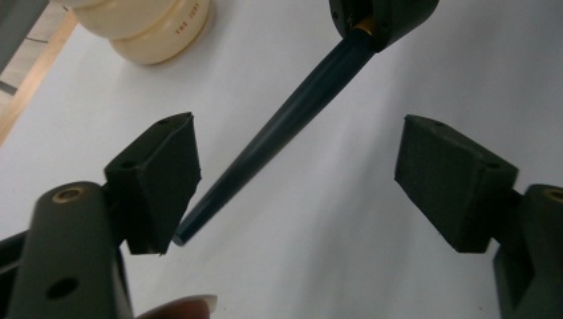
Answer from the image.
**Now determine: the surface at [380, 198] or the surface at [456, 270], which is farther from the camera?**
The farther one is the surface at [380, 198].

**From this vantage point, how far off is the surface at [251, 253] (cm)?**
Its depth is about 16.9 cm.

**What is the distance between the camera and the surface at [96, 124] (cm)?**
Somewhere near 26.5 cm.

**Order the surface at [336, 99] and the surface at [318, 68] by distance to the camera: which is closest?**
The closer one is the surface at [318, 68].

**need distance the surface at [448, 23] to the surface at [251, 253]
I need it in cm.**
Close to 18.3 cm.

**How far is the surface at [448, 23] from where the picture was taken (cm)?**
Maybe 17.6 cm.

